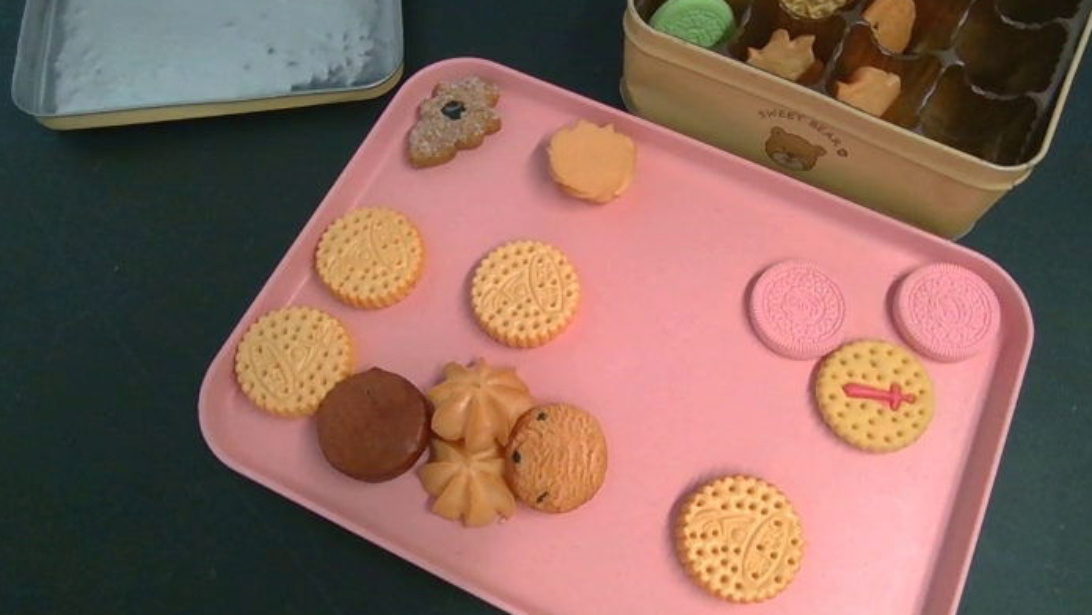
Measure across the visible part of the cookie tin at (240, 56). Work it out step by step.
Actual span ≈ 18.9 cm
Opposite edges: (18, 56), (402, 56)
Apparent span = 402 - 18 = 384 px
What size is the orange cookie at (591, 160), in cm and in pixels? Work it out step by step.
Actual span ≈ 4.0 cm
Opposite edges: (548, 153), (635, 169)
Apparent span = √((635 - 548)² + (169 - 153)²) = 88 px
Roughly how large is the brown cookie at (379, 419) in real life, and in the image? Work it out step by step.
Actual span ≈ 4.3 cm
Opposite edges: (333, 466), (413, 386)
Apparent span = √((413 - 333)² + (466 - 386)²) = 113 px
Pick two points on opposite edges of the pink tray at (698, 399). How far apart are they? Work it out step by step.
Actual span ≈ 30.6 cm
Opposite edges: (282, 261), (976, 538)
Apparent span = √((976 - 282)² + (538 - 261)²) = 747 px
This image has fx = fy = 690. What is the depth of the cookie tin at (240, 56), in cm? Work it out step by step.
Depth = focal length · actual span / apparent span = 690 · 18.9 / 384 = 34.0 cm
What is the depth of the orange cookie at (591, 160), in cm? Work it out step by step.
Depth = focal length · actual span / apparent span = 690 · 4.0 / 88 = 31.4 cm
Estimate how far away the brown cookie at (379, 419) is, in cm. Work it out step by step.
Depth = focal length · actual span / apparent span = 690 · 4.3 / 113 = 26.3 cm
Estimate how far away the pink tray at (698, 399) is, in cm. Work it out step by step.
Depth = focal length · actual span / apparent span = 690 · 30.6 / 747 = 28.3 cm
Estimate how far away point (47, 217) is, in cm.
31.8
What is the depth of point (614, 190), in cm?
30.4
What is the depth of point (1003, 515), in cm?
27.4
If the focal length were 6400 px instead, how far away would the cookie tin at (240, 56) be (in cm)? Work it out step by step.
Depth = focal length · actual span / apparent span = 6400 · 18.9 / 384 = 315.0 cm
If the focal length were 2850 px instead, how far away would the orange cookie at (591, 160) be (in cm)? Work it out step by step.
Depth = focal length · actual span / apparent span = 2850 · 4.0 / 88 = 129.5 cm
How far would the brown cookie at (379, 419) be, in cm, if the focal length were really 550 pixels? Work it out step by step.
Depth = focal length · actual span / apparent span = 550 · 4.3 / 113 = 20.9 cm
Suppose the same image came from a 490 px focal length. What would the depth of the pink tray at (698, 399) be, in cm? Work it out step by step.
Depth = focal length · actual span / apparent span = 490 · 30.6 / 747 = 20.1 cm
